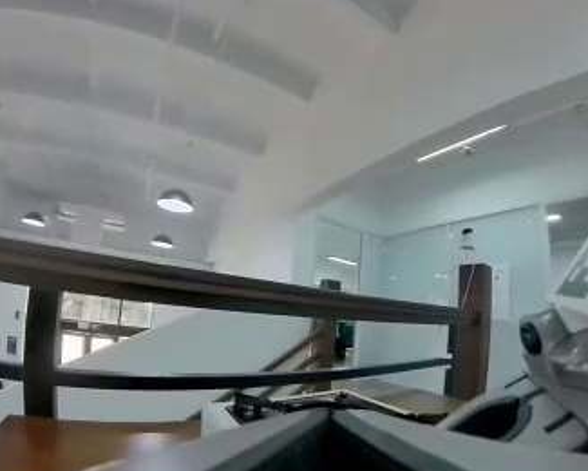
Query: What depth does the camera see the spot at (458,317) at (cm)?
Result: about 105.4 centimeters
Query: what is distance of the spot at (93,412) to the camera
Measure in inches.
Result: about 60.2 inches
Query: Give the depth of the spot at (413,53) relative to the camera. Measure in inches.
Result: about 79.7 inches
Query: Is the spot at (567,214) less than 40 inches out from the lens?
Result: no
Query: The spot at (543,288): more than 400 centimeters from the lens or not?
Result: no
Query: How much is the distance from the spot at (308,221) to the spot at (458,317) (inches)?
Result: about 114.3 inches
